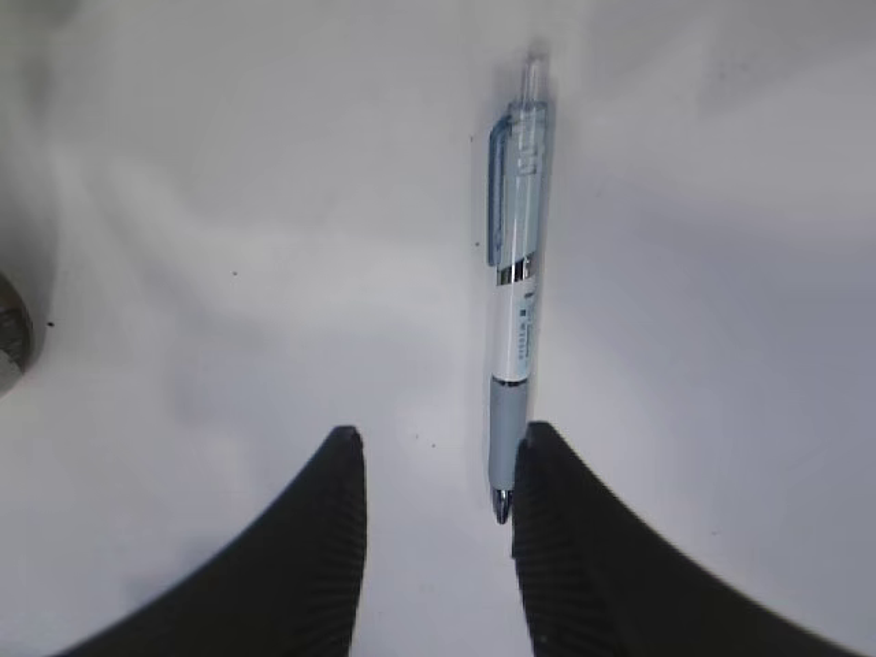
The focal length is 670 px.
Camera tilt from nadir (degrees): 26°
